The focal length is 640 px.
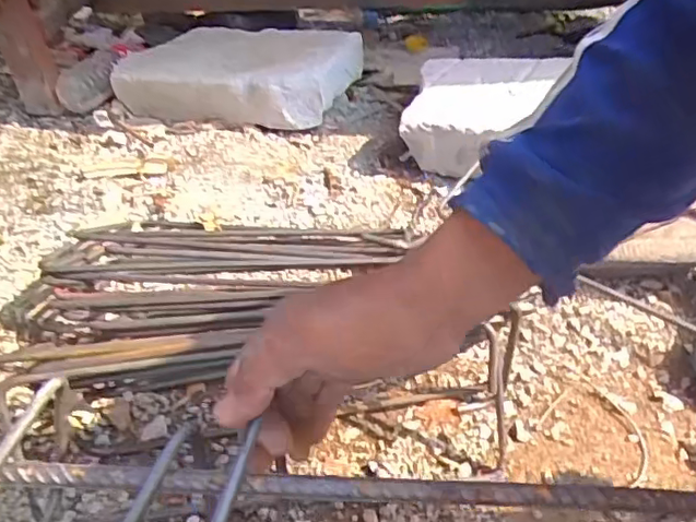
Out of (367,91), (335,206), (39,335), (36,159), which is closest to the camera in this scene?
(39,335)

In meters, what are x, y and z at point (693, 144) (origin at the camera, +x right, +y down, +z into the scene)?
(0.153, -0.052, 0.283)

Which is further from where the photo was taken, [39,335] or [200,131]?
[200,131]

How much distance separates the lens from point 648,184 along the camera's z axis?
29.6 centimetres

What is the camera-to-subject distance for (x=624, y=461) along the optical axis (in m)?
0.49

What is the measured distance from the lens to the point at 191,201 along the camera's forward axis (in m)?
0.77

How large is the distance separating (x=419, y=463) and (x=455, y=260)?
26.8 centimetres

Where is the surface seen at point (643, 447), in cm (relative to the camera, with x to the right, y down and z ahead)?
(23.0, 14.5, 49.8)

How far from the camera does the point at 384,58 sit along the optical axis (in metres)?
1.06

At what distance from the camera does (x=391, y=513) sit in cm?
47.3

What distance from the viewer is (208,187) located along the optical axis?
796mm

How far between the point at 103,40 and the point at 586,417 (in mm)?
1033

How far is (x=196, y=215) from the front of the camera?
0.74m

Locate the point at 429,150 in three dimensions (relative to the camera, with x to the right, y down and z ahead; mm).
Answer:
(100, -136, 783)

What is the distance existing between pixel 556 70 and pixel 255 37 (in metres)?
0.45

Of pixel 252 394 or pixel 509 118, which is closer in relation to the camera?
pixel 252 394

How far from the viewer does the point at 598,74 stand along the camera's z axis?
289mm

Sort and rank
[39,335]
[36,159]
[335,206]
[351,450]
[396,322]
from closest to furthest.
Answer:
[396,322]
[351,450]
[39,335]
[335,206]
[36,159]

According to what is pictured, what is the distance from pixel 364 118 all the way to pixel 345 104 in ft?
0.15

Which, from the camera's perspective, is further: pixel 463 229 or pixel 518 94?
pixel 518 94

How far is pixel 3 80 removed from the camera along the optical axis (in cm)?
106.5

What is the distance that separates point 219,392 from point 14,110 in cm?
67.1
